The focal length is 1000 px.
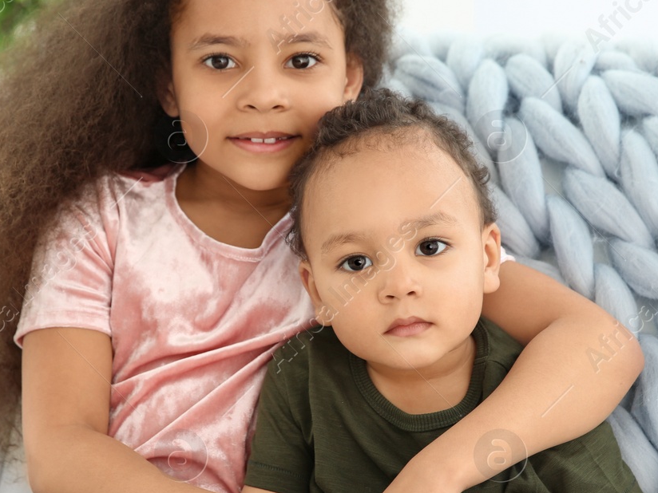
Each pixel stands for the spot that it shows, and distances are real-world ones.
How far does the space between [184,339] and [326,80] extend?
0.29 meters

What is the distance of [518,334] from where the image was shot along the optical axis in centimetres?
90

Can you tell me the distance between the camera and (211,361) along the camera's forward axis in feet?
3.15

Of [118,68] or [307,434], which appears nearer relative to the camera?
[307,434]

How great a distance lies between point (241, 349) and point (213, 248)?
111 millimetres

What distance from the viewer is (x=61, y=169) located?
1029 mm

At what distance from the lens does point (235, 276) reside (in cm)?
100

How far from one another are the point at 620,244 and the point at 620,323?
7 centimetres

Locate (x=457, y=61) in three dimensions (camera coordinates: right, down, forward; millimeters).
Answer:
(131, -187, 1021)

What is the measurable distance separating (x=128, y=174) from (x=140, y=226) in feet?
0.27

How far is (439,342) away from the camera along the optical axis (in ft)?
2.61

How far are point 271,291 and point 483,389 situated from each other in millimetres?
248

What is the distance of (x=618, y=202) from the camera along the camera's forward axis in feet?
2.92

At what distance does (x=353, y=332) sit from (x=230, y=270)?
0.74 feet

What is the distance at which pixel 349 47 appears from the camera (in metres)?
1.06

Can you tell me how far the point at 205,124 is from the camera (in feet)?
3.15

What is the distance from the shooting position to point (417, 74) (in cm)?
102

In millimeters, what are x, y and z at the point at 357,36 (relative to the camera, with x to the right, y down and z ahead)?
(30, -219, 1052)

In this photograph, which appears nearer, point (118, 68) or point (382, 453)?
point (382, 453)

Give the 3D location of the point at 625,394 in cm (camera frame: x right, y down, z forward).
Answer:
(26, 13, 86)
